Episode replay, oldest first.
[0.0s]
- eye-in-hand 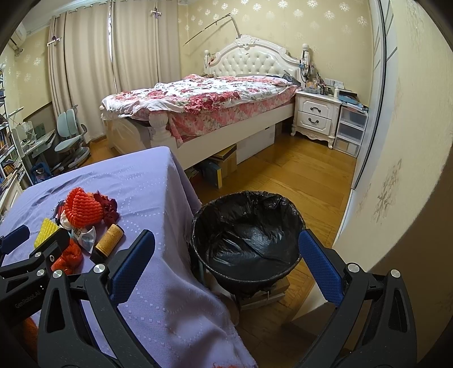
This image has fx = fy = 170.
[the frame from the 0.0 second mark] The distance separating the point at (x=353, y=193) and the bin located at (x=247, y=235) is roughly 108.5cm.
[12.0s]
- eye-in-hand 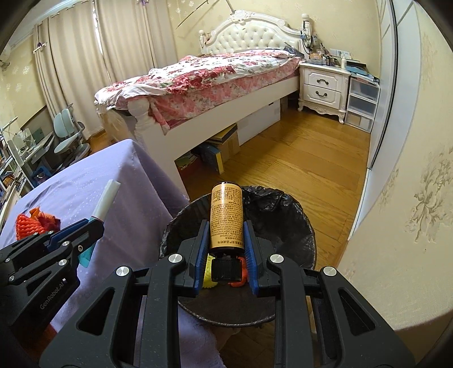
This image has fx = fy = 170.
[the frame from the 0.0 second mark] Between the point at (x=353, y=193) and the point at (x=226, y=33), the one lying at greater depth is the point at (x=226, y=33).
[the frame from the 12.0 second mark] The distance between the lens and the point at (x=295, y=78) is 146.1cm.
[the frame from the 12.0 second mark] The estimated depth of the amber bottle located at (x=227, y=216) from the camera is 11.1cm.
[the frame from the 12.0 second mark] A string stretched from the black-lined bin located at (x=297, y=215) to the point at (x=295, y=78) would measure 172.5cm.
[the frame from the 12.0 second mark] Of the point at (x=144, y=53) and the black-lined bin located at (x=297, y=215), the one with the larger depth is the point at (x=144, y=53).
